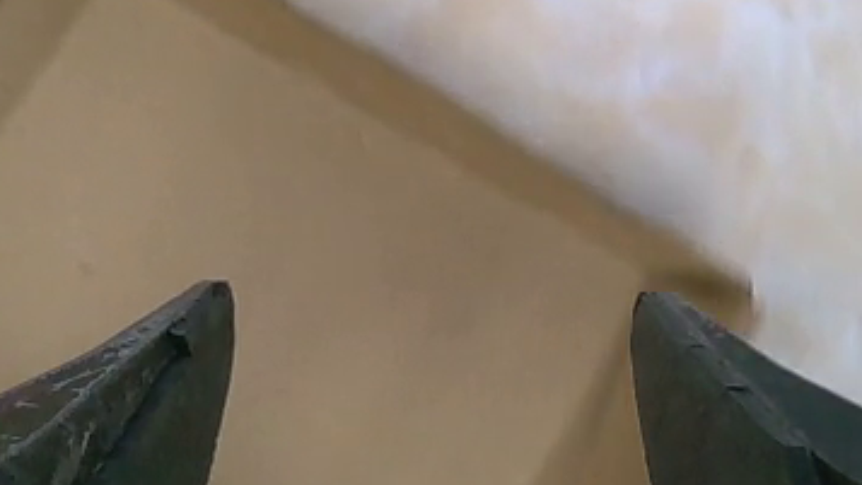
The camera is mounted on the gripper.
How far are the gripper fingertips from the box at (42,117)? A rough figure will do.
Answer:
Approximately 0.21 metres
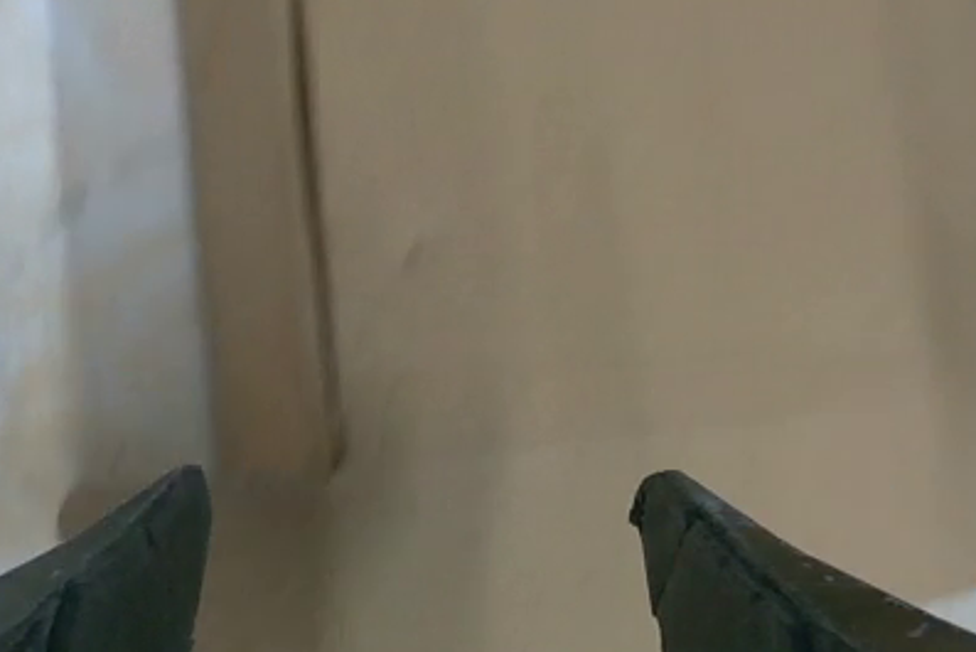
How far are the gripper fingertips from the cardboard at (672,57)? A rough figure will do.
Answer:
Approximately 0.13 metres
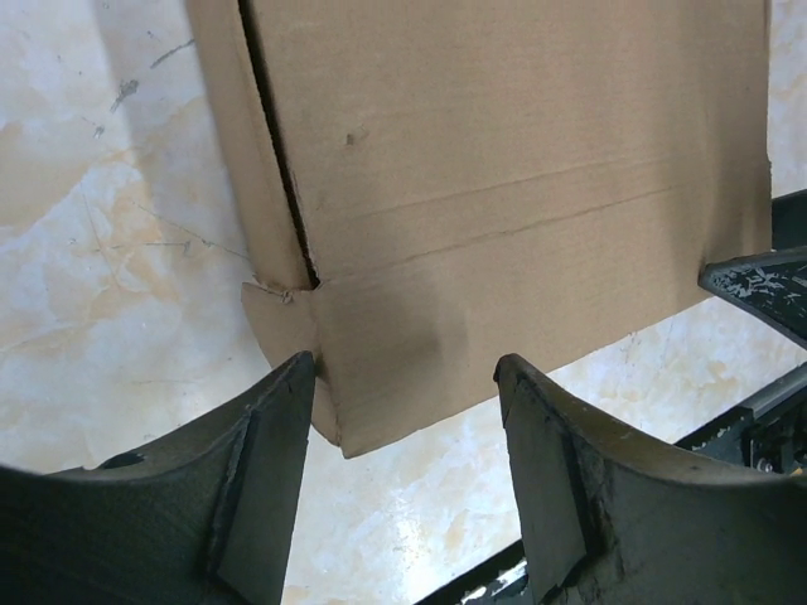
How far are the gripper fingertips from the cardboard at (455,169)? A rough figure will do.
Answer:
Approximately 0.06 metres
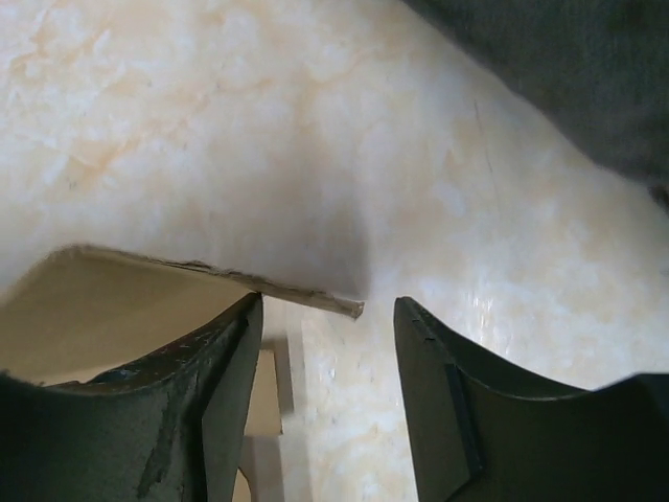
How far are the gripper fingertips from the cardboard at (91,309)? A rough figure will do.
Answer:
Approximately 0.21 metres
